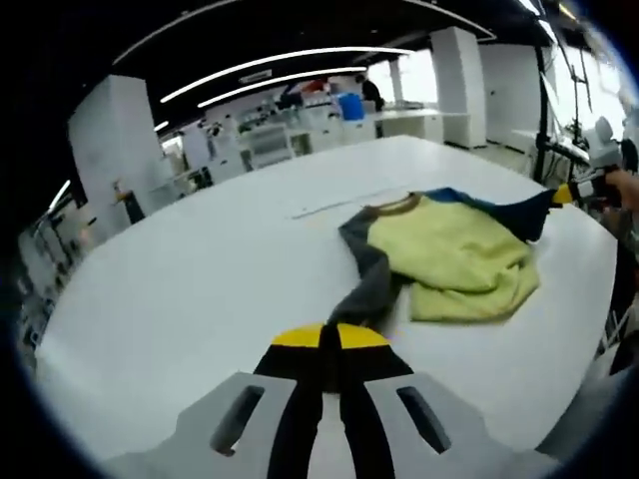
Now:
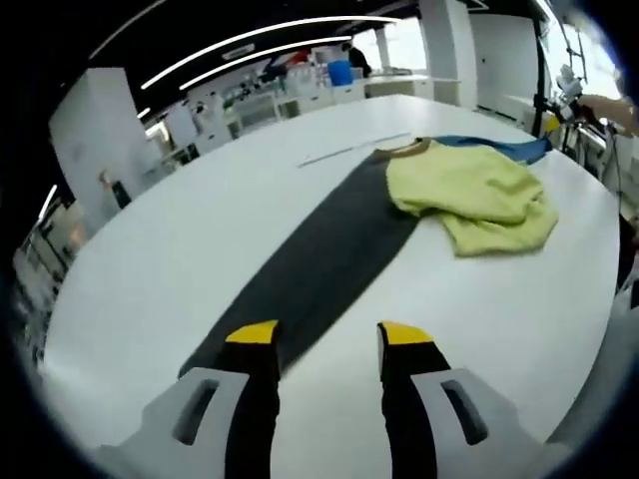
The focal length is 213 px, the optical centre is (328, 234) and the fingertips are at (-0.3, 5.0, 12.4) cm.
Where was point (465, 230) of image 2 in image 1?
[426, 297]
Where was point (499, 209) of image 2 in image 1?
[466, 278]
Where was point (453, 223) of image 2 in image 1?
[417, 288]
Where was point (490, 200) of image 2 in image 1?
[459, 268]
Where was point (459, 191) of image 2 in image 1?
[432, 256]
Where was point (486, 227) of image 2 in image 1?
[449, 295]
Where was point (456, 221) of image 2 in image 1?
[421, 287]
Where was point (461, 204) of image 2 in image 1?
[429, 272]
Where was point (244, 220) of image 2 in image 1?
[239, 267]
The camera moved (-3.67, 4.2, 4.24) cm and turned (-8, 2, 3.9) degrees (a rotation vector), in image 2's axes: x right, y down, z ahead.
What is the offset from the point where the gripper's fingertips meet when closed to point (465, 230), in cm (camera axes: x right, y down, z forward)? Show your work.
In image 1: (426, 297)
Lens distortion: too large to triangulate
Estimated depth ≈ 20.7 cm
Right of the camera ≈ 15.7 cm
Down from the camera ≈ -0.5 cm
From the fingertips = (right, down, depth) − fingertips = (15.7, -0.5, 20.7) − (-0.3, 5.0, 12.4) = (16.0, -5.5, 8.3) cm
Between the fingers? no
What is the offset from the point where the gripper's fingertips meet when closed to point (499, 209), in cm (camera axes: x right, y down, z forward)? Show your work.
In image 1: (466, 278)
Lens distortion: too large to triangulate
Estimated depth ≈ 19.9 cm
Right of the camera ≈ 21.4 cm
Down from the camera ≈ -3.2 cm
From the fingertips = (right, down, depth) − fingertips = (21.4, -3.2, 19.9) − (-0.3, 5.0, 12.4) = (21.7, -8.2, 7.5) cm
Between the fingers? no
